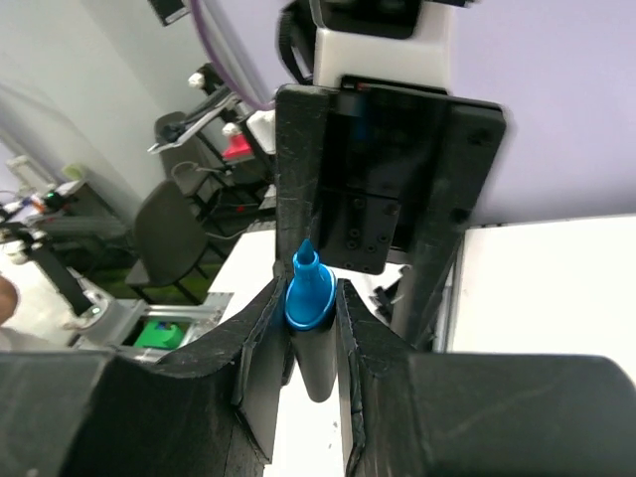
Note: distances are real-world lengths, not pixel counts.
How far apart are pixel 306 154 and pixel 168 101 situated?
109.99 inches

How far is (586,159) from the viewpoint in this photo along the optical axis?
0.652 meters

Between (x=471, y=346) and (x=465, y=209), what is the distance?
0.506 meters

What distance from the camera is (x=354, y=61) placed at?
0.550 feet

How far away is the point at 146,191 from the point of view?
2790mm

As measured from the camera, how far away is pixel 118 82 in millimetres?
2494

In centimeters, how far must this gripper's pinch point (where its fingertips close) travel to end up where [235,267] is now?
89.0

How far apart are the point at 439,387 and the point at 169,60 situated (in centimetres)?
274.6

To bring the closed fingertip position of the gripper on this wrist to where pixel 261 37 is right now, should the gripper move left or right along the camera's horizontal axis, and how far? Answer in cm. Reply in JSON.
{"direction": "left", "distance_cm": 10.8}

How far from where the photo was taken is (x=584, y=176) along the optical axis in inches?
26.52

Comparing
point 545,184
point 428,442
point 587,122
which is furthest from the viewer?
point 545,184

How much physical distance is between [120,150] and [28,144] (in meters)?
0.562

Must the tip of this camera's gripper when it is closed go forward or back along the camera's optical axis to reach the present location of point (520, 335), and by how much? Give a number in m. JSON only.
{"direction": "forward", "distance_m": 0.432}

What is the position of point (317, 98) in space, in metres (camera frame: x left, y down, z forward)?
(0.004, -0.054, 0.154)

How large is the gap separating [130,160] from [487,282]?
263.5 centimetres

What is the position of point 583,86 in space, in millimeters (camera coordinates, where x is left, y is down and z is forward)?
(-384, -222, 576)

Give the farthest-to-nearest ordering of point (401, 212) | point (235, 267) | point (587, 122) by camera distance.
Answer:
point (235, 267), point (587, 122), point (401, 212)

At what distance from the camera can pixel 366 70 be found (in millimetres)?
168

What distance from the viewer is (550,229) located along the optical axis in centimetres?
69.8

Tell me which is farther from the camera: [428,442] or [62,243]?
[62,243]

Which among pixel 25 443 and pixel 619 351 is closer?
pixel 25 443

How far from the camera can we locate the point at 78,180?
2635 millimetres

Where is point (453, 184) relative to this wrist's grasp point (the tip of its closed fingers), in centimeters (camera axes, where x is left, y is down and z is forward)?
(-5.7, -4.0, 0.9)

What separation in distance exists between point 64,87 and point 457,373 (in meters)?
2.867

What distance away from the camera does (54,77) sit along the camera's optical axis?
222.5 centimetres

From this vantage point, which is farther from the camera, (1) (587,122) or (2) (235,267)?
(2) (235,267)

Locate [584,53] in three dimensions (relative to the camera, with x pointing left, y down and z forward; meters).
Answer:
(-0.365, -0.258, 0.545)
